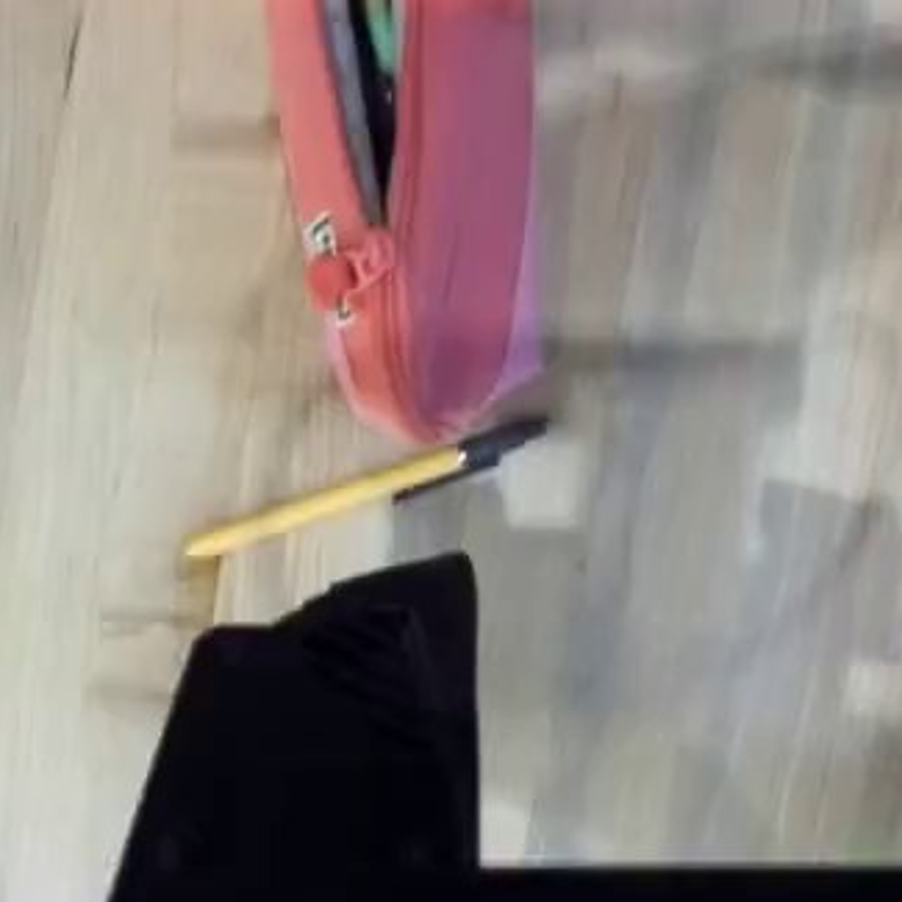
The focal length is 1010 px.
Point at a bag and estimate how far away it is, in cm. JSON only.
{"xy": [409, 142], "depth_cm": 29.4}
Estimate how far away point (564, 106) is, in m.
0.380
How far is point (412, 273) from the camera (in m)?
0.300
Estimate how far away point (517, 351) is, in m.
0.360
